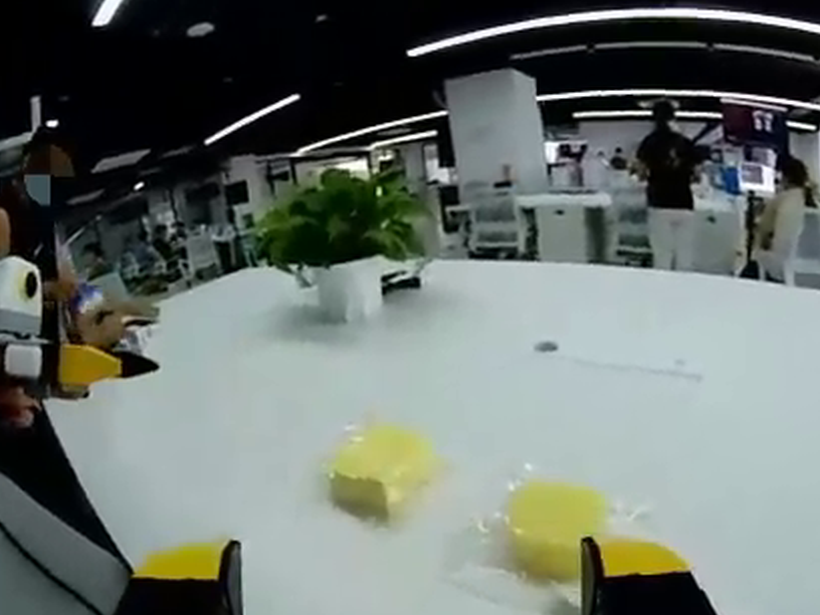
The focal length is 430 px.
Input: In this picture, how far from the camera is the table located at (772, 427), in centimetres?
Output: The camera is 35.7 centimetres from the table located at (772, 427).
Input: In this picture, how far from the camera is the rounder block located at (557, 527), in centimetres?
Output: The camera is 27.8 centimetres from the rounder block located at (557, 527).
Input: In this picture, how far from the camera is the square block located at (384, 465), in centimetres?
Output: The camera is 37.7 centimetres from the square block located at (384, 465).
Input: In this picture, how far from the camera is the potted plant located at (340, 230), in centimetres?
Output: The camera is 79.1 centimetres from the potted plant located at (340, 230).
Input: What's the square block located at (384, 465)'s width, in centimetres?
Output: Looks like 9.2 centimetres.
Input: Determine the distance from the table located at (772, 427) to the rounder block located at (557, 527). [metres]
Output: Around 0.330 metres, point to point.
